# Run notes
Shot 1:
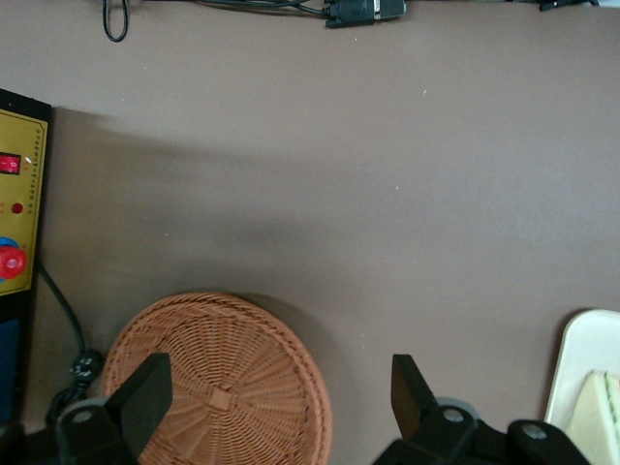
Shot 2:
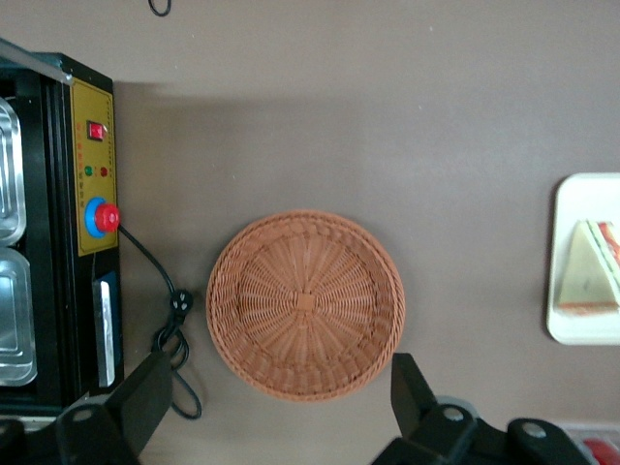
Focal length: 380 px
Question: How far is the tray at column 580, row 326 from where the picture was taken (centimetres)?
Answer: Roughly 59.2 cm.

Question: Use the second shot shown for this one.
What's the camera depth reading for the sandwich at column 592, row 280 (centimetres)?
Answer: It's about 58.1 cm away.

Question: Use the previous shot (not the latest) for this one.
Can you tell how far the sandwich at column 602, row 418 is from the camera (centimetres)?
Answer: Roughly 40.1 cm.

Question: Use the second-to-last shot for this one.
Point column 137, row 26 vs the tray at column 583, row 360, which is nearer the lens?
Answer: That's the tray at column 583, row 360.

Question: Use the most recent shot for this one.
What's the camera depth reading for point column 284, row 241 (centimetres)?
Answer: Close to 58.0 cm.

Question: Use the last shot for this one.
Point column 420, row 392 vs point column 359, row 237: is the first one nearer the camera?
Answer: Yes

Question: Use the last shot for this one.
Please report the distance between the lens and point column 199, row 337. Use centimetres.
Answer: It's 62.2 cm away.

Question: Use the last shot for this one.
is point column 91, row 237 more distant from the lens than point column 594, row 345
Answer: No

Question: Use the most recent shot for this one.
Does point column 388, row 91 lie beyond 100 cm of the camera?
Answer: No

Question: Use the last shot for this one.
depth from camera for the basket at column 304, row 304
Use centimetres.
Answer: Its depth is about 59.0 cm.

